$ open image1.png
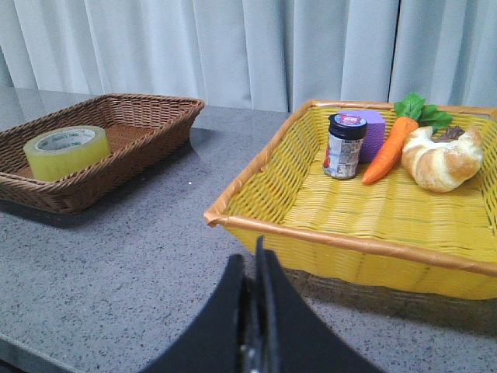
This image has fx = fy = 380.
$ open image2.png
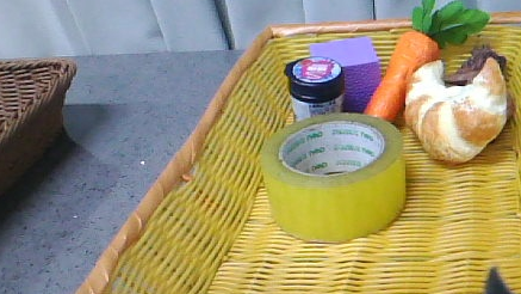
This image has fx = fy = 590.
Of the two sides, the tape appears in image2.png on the right.
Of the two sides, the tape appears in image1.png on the left.
